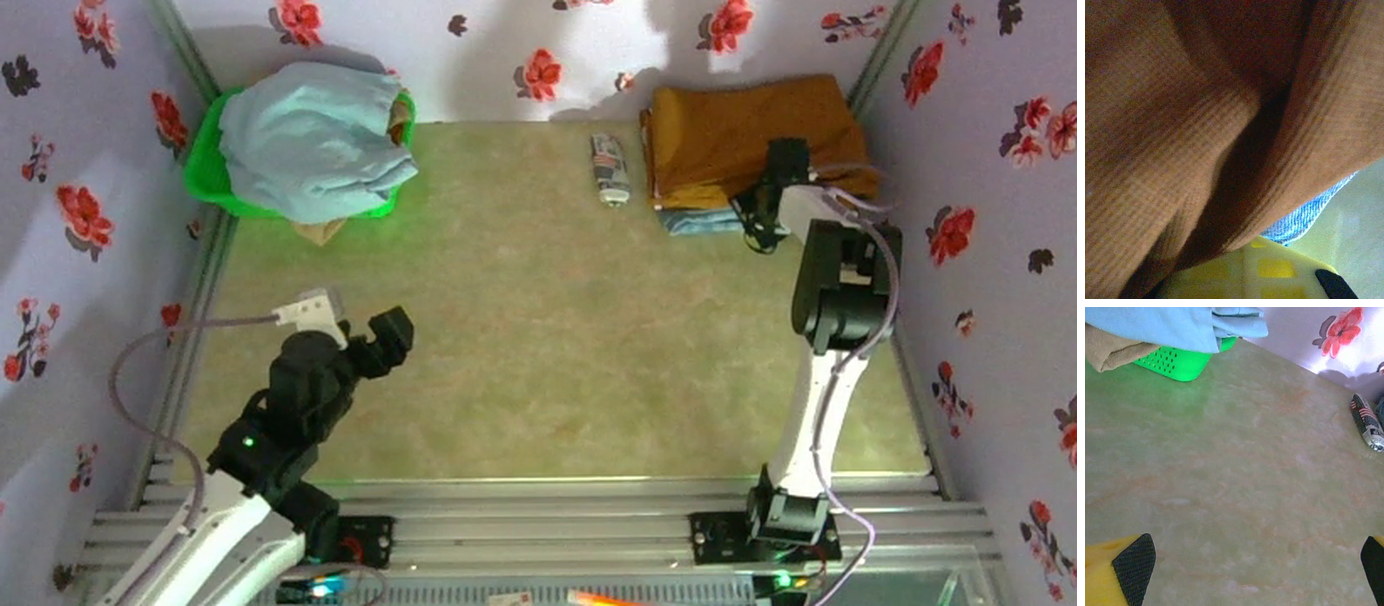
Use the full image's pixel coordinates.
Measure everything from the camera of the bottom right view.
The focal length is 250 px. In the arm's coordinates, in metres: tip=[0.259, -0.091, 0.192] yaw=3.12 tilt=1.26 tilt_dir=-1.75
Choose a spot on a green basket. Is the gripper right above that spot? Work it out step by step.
Green basket: pixel (1179, 362)
Where the gripper would land: (1170, 604)
Gap right in the image: about -0.068 m, ignoring height (the point only appears right of the landing spot because of the viewpoint)
Gap up in the image: about 0.284 m
Image right, in the arm's axes = (cos(yaw), sin(yaw)) = (cos(3.12), sin(3.12)) = (-1.000, 0.022)
Image up, in the arm's axes = (-sin(yaw), cos(yaw)) = (-0.022, -1.000)
Move = gap right * image right + gap up * image up = -0.068 * (-1.000, 0.022) + 0.284 * (-0.022, -1.000) = (0.062, -0.285) m
New position = tip + move = (0.259, -0.091) + (0.062, -0.285) = (0.321, -0.376) m
Distance to move = sqrt(0.062^2 + (-0.285)^2) = 0.292 m
Lined up (within 0.02 m)? 0.292 >= 0.02, so no
